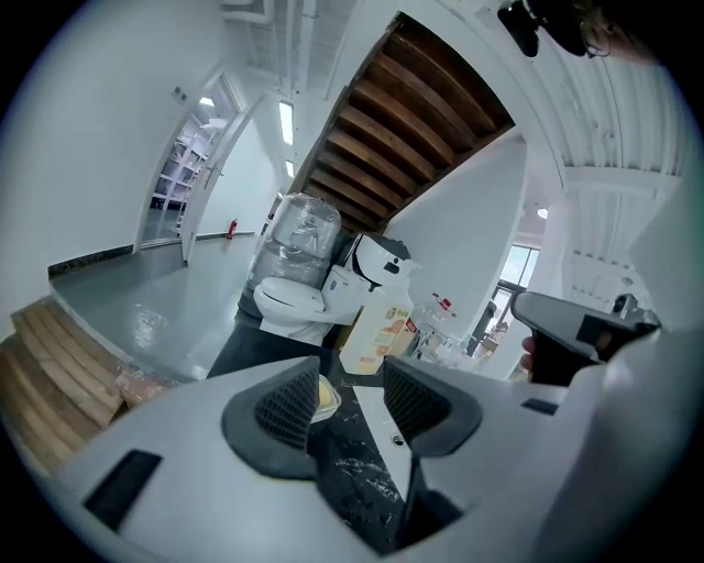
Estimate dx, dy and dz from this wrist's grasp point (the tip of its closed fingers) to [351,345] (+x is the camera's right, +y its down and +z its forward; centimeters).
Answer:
(-1.1, 10.8, 26.9)

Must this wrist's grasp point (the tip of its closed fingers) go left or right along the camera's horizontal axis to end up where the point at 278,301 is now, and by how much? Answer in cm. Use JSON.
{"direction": "left", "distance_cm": 42.1}

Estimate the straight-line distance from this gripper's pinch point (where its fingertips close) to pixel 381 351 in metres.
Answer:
0.290

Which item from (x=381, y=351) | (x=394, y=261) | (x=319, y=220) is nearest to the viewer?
(x=381, y=351)

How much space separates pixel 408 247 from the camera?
176.5 centimetres

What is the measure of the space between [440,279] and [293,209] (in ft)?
4.154

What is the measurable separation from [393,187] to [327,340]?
6.010ft

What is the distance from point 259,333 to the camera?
0.340 meters

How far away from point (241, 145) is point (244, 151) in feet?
0.606

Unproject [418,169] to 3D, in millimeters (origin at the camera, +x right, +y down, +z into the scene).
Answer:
(682, -1128, 1477)

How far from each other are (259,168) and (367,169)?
2670 mm

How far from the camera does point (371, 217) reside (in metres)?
2.337

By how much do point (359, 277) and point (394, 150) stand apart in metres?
1.317

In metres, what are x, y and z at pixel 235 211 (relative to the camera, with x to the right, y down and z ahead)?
(-2.427, -1.389, 2.897)

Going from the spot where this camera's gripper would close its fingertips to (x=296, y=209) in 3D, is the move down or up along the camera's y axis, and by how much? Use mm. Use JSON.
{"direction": "up", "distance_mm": 552}

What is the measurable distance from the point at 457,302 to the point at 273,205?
14.785ft

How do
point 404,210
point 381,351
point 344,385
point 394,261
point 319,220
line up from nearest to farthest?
point 344,385 → point 381,351 → point 319,220 → point 394,261 → point 404,210

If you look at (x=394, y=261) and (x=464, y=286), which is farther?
(x=394, y=261)

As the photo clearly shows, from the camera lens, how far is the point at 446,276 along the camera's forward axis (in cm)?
123.3

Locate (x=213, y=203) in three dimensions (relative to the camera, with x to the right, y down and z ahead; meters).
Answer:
(-2.200, -1.182, 2.045)

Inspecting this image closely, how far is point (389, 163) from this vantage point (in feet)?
5.139

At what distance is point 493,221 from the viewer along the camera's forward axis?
0.983 m

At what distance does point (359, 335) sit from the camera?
0.370m

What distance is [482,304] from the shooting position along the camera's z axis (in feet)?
3.037

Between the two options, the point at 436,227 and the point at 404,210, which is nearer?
the point at 436,227

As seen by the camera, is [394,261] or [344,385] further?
[394,261]

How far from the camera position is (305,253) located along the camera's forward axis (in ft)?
3.943
